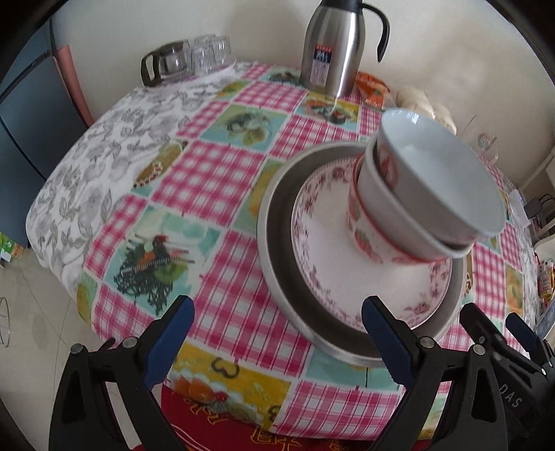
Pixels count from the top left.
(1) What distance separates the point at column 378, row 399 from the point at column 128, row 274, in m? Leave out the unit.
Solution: 0.308
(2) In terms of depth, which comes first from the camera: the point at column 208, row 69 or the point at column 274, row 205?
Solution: point at column 274, row 205
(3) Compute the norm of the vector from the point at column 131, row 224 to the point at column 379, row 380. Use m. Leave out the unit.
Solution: 0.345
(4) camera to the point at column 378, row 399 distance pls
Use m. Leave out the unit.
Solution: 0.159
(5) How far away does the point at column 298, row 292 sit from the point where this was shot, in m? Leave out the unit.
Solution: 0.153
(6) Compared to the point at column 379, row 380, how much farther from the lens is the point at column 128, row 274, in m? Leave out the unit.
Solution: 0.029
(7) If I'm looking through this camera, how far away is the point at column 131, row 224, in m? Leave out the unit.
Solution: 0.228
